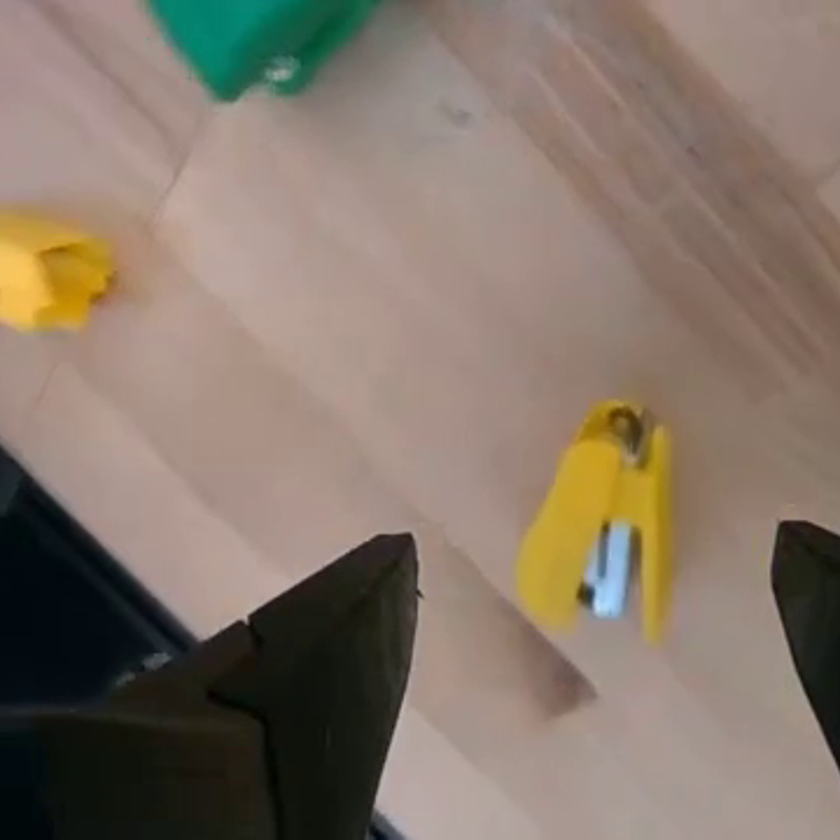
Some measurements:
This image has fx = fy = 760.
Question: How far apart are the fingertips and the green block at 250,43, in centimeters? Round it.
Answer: 9 cm

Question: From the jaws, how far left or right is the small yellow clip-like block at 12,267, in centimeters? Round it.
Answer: Left: 11 cm

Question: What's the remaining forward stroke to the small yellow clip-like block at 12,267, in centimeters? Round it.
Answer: 5 cm

